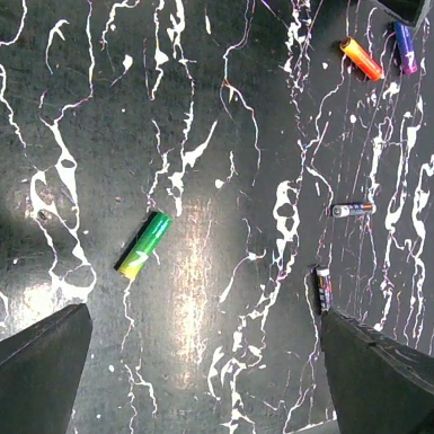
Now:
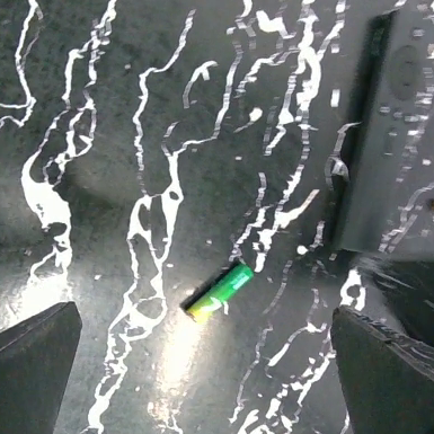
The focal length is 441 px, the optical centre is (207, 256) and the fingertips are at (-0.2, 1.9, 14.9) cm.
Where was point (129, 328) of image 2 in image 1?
[64, 301]
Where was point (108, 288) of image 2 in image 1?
[31, 268]
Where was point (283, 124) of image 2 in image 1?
[159, 65]
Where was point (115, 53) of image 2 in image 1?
out of view
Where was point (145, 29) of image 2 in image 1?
out of view
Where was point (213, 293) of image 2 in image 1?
[138, 247]
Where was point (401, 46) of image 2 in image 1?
out of view
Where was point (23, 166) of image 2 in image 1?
out of view
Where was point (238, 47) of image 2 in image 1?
out of view
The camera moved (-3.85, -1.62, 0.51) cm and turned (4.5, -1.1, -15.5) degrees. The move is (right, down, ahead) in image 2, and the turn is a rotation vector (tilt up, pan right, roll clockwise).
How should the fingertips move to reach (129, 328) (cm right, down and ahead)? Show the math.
Same point in image 1: (64, 301)
Lens distortion: small
Corrected for the turn = (64, 301) rotated by (-4.5, 1.1, 15.5) degrees = (61, 297)
Parallax in x = 61 - 129 = -68 px
Pixels from centre = 61 - 207 = -146 px
Depth = (focal length × move right - pixels from centre × move ahead) / parallax = (441 × (-3.85) - (-146) × 0.51) / (-68) = (-1697.85 - (-74.46)) / (-68) = -1623.39 / (-68) = 23.9 cm
Right of the camera = (x - centre x) × depth / focal length = (129 - 207) × 23.9 / 441 = -4.2 cm
Down from the camera = (y - centre y) × depth / focal length = (328 - 256) × 23.9 / 441 = 3.9 cm
From the fingertips = (right, down, depth) - fingertips = (-4.2, 3.9, 23.9) - (-0.2, 1.9, 14.9) = (-4.0, 2.0, 9.0) cm
Between the fingers? no
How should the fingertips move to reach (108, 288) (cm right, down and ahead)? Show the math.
Same point in image 1: (31, 268)
Lens distortion: small
Corrected for the turn = (31, 268) rotated by (-4.5, 1.1, 15.5) degrees = (39, 256)
Parallax in x = 39 - 108 = -69 px
Pixels from centre = 39 - 207 = -168 px
Depth = (focal length × move right - pixels from centre × move ahead) / parallax = (441 × (-3.85) - (-168) × 0.51) / (-69) = (-1697.85 - (-85.68)) / (-69) = -1612.17 / (-69) = 23.4 cm
Right of the camera = (x - centre x) × depth / focal length = (108 - 207) × 23.4 / 441 = -5.3 cm
Down from the camera = (y - centre y) × depth / focal length = (288 - 256) × 23.4 / 441 = 1.7 cm
From the fingertips = (right, down, depth) - fingertips = (-5.3, 1.7, 23.4) - (-0.2, 1.9, 14.9) = (-5.1, -0.2, 8.5) cm
Between the fingers? no
